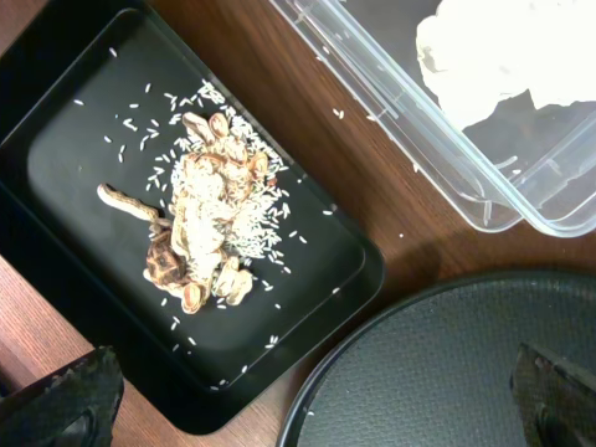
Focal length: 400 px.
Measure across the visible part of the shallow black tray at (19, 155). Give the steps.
Real span ~ 27.2 cm
Edge pixels: (1, 57), (301, 356)
Apparent span = sqrt((301 - 1)**2 + (356 - 57)**2) = 424 px
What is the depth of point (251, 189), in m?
0.28
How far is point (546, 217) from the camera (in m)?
0.19
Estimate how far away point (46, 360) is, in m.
0.32
